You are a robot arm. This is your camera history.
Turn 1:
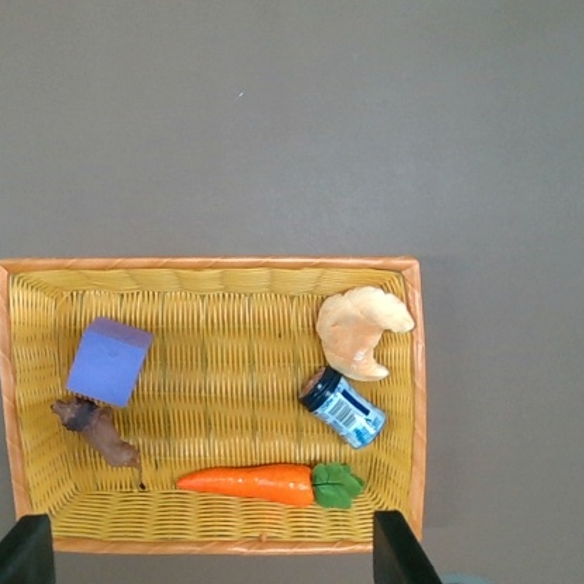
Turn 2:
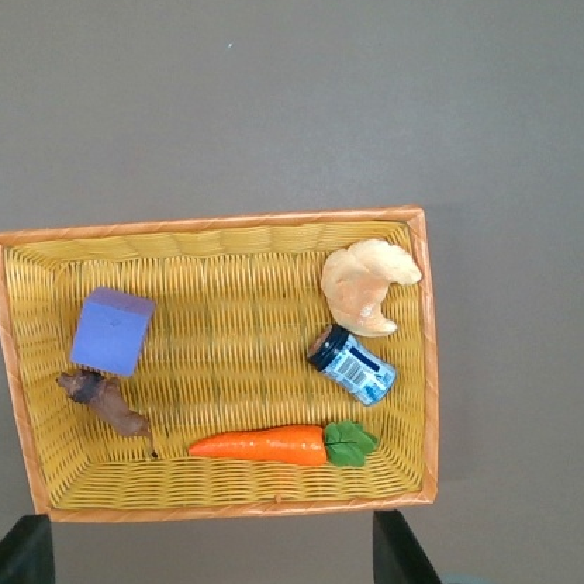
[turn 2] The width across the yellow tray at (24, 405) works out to 39.5 centimeters.
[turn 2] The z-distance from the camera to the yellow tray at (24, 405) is 50.9 centimeters.
